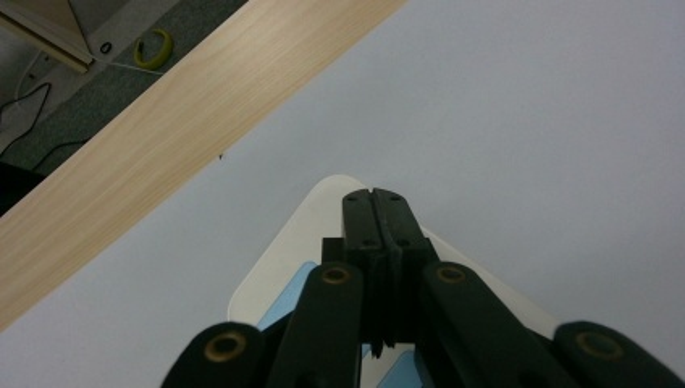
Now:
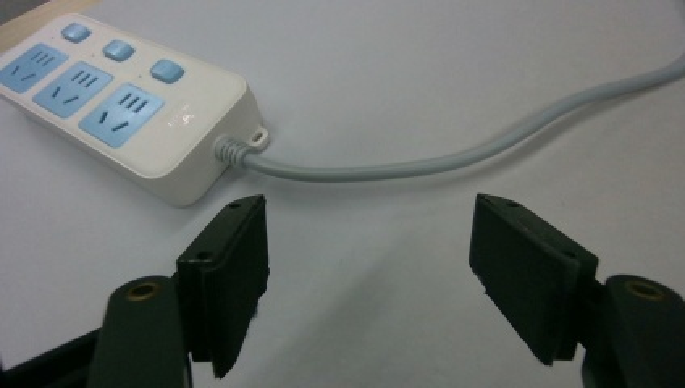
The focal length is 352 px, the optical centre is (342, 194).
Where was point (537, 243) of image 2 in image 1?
on the gripper
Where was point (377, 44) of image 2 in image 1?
out of view
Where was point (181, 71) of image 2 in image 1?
out of view
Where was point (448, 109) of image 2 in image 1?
out of view
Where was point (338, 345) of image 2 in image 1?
out of view
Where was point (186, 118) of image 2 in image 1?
out of view
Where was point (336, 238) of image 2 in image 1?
out of view
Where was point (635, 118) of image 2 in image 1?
out of view
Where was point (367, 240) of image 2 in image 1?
out of view
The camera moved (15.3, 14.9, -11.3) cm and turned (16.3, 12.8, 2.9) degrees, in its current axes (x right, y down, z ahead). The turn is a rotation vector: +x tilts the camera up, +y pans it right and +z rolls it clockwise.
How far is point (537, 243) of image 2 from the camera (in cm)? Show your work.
Same point in image 1: it moves with the camera, so can't triangulate
Estimated depth ≈ 7.4 cm
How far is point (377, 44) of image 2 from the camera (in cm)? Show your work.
Same point in image 1: out of view, so can't triangulate
Estimated depth ≈ 22.6 cm
